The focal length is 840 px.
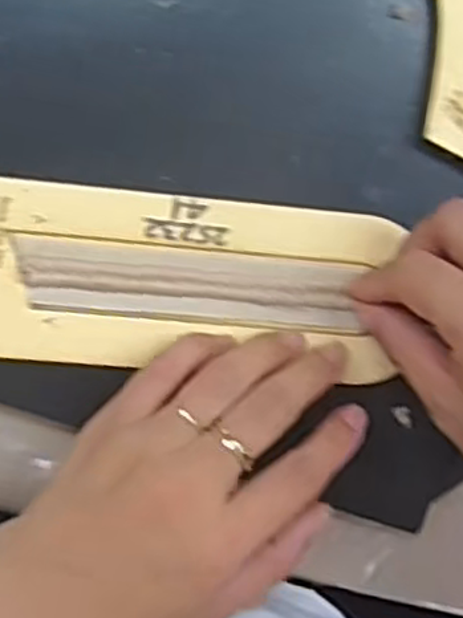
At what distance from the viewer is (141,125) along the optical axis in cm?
33.2

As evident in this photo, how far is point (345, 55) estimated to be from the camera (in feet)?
1.087

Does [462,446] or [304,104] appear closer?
[462,446]

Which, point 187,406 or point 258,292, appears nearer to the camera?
point 187,406

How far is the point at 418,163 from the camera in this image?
34.3cm

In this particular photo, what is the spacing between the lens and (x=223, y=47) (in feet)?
1.075

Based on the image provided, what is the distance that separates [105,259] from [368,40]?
138 millimetres

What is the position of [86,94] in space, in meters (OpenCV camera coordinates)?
(-0.058, -0.085, 0.329)

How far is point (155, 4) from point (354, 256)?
12.8 cm

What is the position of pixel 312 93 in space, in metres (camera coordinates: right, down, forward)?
(0.033, -0.087, 0.334)

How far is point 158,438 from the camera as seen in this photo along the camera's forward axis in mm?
307

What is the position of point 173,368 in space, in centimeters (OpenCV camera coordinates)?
(-2.2, 2.1, 32.1)

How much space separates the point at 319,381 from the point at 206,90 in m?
0.122

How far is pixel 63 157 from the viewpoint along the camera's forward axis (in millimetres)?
333

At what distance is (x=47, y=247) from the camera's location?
13.12 inches

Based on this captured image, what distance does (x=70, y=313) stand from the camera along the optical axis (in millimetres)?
341

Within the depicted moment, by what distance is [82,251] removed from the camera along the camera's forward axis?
1.101 feet

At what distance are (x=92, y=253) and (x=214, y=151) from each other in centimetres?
6.3

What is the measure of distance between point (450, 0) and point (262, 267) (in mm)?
132

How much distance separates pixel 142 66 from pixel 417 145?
0.117 metres
